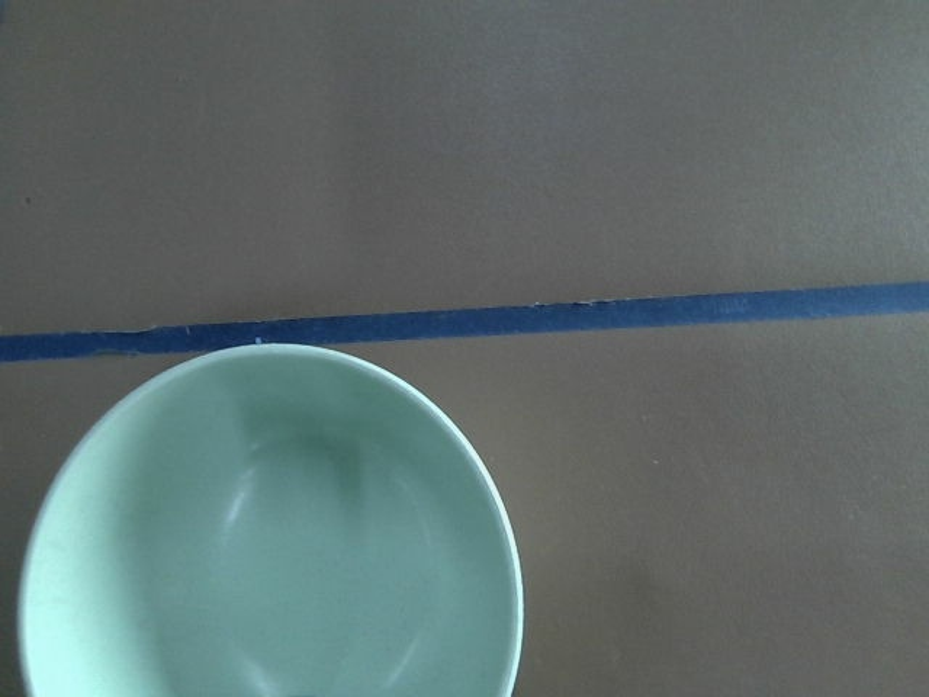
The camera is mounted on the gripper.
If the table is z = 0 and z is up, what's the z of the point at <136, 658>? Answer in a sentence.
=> Relative to the table, the height of the point at <136, 658> is 2.9 centimetres.
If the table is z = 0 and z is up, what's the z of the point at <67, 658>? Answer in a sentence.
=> Relative to the table, the height of the point at <67, 658> is 4.7 centimetres.
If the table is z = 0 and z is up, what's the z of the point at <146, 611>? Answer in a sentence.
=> Measured up from the table, the point at <146, 611> is at 2.5 centimetres.
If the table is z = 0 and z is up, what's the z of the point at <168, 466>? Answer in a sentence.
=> Relative to the table, the height of the point at <168, 466> is 3.1 centimetres.
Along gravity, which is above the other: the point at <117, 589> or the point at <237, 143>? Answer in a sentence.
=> The one that's higher is the point at <117, 589>.
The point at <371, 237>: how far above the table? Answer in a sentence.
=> Relative to the table, the height of the point at <371, 237> is 0.0 centimetres.
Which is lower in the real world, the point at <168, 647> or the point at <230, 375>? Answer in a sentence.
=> Of the point at <168, 647> and the point at <230, 375>, the point at <168, 647> is lower.
